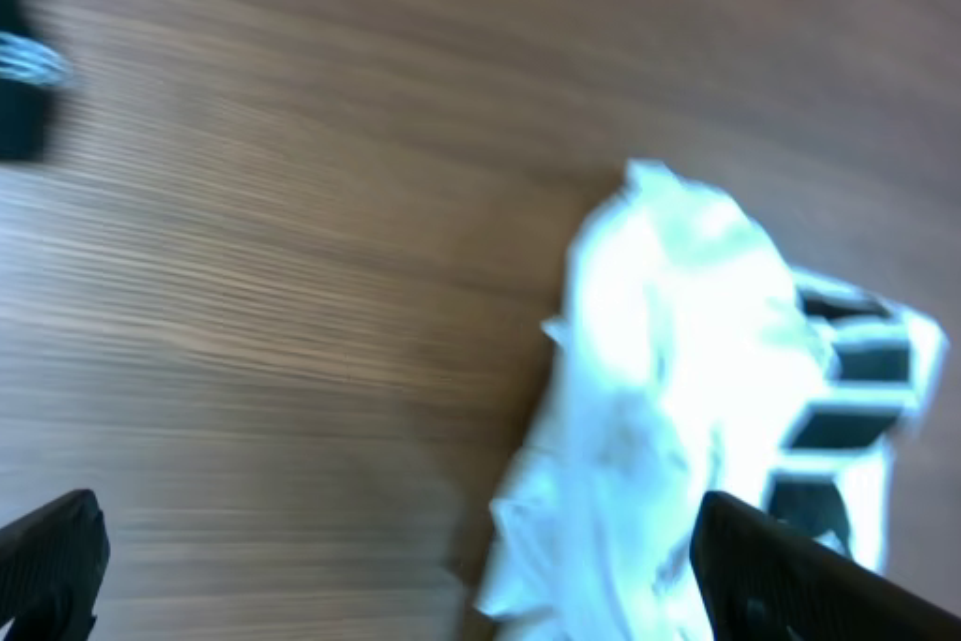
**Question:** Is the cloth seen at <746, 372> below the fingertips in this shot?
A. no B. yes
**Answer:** A

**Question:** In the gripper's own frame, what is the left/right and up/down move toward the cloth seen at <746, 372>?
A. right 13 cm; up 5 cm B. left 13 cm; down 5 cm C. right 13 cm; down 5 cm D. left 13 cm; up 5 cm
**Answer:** C

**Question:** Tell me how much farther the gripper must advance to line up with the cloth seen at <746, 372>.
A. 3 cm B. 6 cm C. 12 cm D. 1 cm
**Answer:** C

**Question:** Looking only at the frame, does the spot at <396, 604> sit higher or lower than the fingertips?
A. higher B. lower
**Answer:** B

